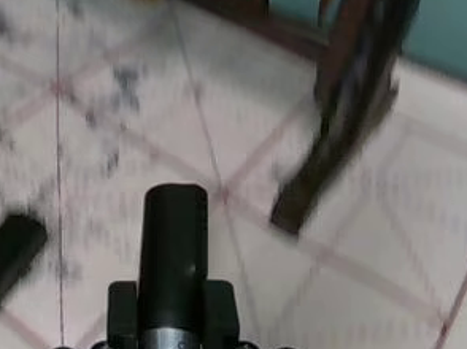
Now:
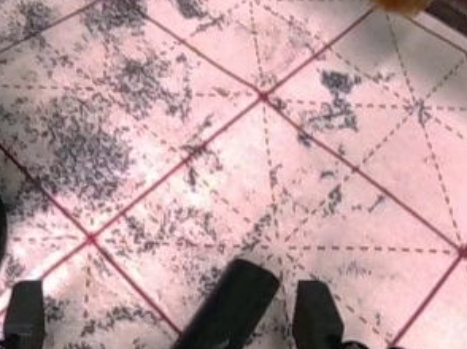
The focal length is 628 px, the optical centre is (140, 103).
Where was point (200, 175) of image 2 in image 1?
out of view
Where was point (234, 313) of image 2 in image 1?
out of view
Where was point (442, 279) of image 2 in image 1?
hidden
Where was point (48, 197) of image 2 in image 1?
out of view
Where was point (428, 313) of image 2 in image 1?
hidden
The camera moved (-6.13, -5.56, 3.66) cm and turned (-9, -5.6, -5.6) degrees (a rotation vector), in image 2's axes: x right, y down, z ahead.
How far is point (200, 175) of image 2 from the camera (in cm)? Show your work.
In image 1: out of view, so can't triangulate
Estimated depth ~ 25.1 cm
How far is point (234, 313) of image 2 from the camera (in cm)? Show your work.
In image 1: out of view, so can't triangulate
Estimated depth ~ 19.9 cm
